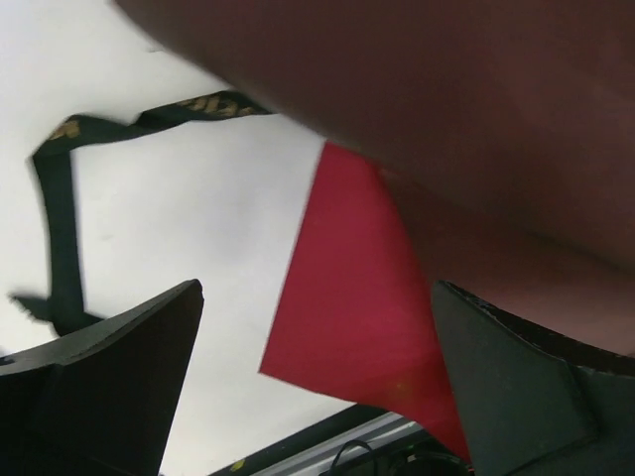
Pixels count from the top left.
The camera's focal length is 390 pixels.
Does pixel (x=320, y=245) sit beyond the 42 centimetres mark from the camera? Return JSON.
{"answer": false}
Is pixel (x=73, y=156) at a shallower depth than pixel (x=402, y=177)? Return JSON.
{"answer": false}
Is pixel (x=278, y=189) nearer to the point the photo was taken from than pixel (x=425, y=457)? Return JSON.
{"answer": true}
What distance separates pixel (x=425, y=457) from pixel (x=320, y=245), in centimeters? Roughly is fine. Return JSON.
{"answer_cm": 19}
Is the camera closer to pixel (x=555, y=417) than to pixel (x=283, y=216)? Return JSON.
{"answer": true}
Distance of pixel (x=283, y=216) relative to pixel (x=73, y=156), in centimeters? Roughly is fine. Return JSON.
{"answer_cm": 14}
